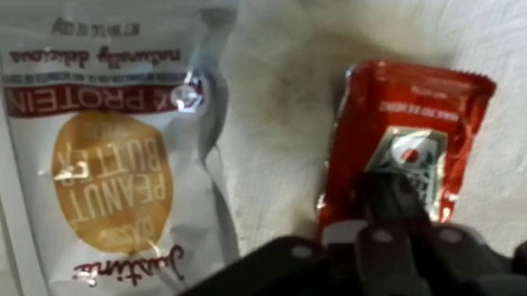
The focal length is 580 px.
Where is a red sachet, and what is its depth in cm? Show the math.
Pixel: (413, 106)
Endpoints: (334, 137), (465, 166)
Span in pixels = √((465 − 334)² + (166 − 137)²) = 134 px
Physical span ≈ 3.7 cm
Depth = focal length × physical span / span in pixels = 580 × 3.7 / 134 = 16.0 cm
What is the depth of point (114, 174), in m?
0.158
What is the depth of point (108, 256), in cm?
16.7
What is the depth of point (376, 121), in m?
0.151
